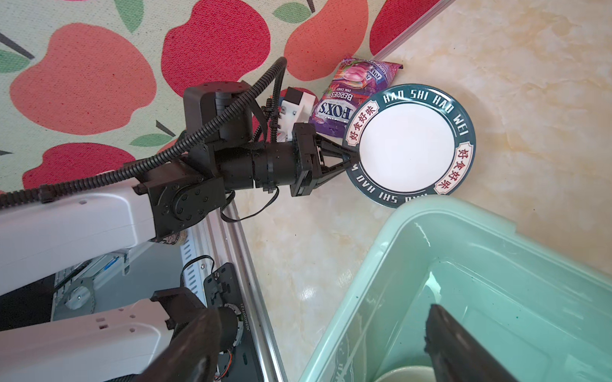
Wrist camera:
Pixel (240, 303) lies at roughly 45.7 cm from the camera.
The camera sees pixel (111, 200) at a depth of 18.6 cm.
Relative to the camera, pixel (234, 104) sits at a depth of 22.6 cm.
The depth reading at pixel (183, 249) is 58.0 cm.
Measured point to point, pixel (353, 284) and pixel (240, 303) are 31.7 cm apart.
